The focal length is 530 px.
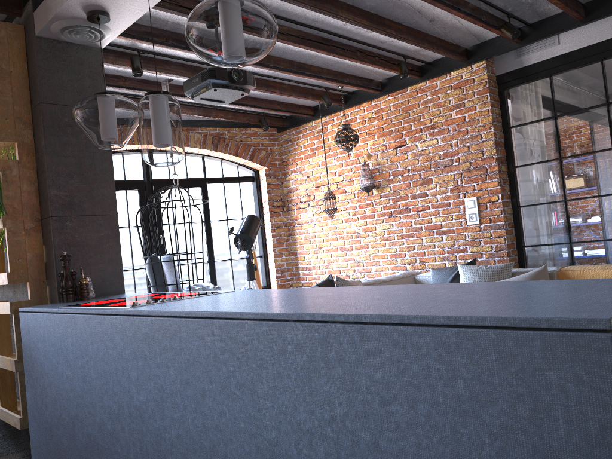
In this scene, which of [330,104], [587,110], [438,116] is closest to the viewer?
[587,110]

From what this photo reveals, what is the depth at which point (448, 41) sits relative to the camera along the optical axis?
15.6ft

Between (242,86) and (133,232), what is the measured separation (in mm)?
40753

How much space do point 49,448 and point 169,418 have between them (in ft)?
4.29

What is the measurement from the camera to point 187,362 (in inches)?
66.1

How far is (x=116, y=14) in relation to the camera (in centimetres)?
296

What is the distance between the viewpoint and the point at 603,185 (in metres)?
4.44

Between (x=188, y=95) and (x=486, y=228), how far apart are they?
2.95 m

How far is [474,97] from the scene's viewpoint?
5.01m

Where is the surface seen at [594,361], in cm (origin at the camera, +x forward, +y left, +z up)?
(82, -45, -20)

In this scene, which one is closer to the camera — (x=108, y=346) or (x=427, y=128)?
(x=108, y=346)

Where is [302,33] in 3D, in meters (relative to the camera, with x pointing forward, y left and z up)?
(4.20, 0.03, 1.58)

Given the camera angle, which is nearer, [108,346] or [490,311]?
[490,311]

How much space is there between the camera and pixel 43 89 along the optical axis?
312cm

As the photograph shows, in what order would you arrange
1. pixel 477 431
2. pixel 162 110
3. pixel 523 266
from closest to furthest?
pixel 477 431, pixel 162 110, pixel 523 266

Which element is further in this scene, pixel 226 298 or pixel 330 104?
pixel 330 104

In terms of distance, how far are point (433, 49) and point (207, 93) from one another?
208 cm

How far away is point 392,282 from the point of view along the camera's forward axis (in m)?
4.99

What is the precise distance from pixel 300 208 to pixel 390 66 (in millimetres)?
2364

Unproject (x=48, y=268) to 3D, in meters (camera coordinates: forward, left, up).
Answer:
(3.14, 1.53, -0.21)

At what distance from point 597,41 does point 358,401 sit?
4.41 meters

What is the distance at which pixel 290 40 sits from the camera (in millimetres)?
4101

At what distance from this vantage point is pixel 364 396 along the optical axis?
1.16 meters
